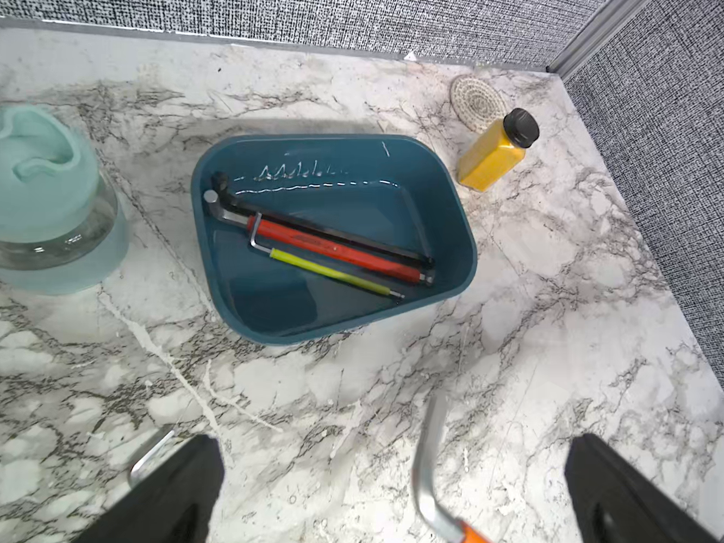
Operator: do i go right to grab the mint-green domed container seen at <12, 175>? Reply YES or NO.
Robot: NO
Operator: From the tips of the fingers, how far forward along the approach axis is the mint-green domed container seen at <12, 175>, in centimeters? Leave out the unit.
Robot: 11.4
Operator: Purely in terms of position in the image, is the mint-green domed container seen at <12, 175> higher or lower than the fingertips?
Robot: higher
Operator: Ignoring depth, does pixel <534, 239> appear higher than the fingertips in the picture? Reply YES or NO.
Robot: YES
